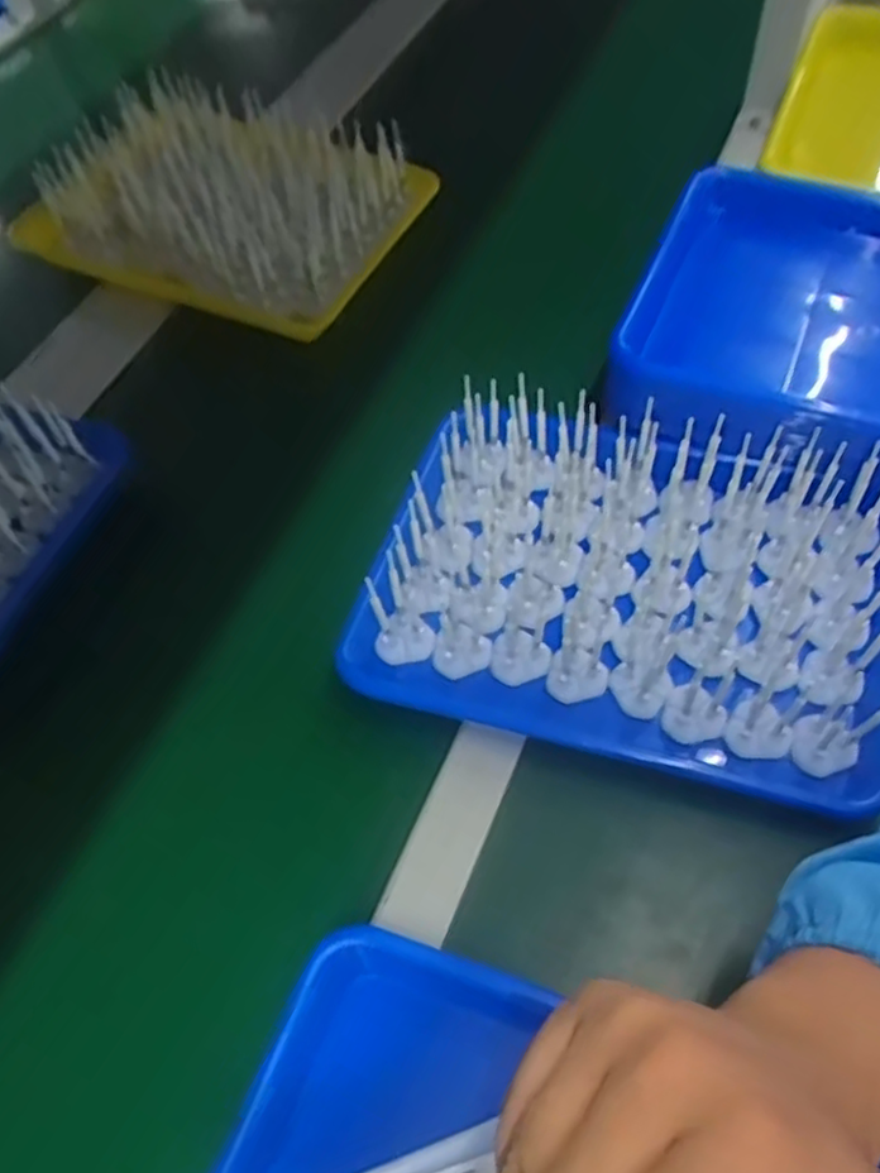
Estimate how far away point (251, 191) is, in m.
0.704
